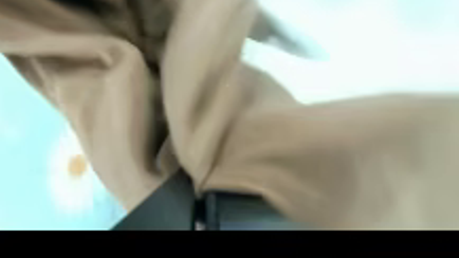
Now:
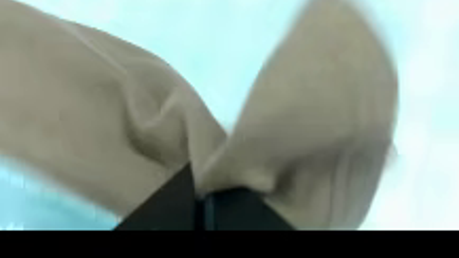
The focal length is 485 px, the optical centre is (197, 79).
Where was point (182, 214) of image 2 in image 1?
on the gripper
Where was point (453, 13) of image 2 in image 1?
out of view
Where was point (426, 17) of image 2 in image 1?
out of view
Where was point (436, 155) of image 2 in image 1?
out of view
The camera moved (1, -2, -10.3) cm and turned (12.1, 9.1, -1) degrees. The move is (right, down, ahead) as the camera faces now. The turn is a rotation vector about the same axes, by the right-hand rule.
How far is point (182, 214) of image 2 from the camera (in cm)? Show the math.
In image 1: it moves with the camera, so can't triangulate
Depth by eye ≈ 14.6 cm
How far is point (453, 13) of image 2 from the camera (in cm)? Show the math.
In image 1: out of view, so can't triangulate
Depth by eye ≈ 57.1 cm
